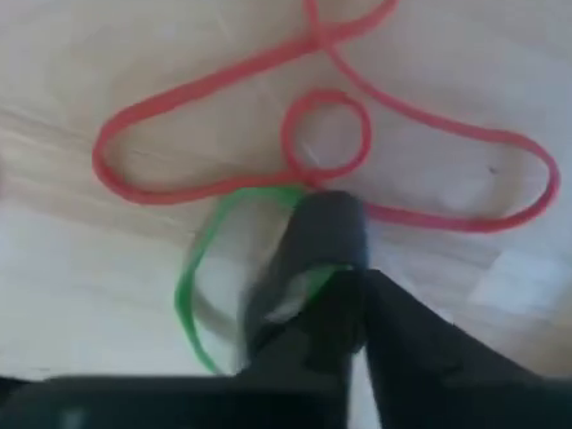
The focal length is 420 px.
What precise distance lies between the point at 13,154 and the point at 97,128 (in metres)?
0.02

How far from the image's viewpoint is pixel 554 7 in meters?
0.08

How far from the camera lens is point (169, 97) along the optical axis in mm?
86

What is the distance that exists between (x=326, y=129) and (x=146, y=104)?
0.04 metres

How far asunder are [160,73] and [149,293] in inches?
2.35

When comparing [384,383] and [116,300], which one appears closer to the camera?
[384,383]

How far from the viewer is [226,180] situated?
0.315 feet

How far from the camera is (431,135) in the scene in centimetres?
9.0

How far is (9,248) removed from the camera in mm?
107

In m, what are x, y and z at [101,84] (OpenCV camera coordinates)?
(-0.036, -0.026, 0.085)

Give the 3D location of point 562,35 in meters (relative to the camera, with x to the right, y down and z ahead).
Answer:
(0.055, -0.036, 0.079)

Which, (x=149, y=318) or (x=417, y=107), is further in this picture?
(x=149, y=318)

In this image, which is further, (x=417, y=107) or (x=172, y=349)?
(x=172, y=349)

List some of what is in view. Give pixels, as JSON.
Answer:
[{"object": "red band", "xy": [319, 135]}, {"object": "green rubber band", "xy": [196, 284]}]

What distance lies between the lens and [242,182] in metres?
0.10

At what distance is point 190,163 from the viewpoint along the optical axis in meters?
0.09

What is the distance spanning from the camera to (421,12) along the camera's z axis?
77mm

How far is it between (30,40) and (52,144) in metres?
0.02
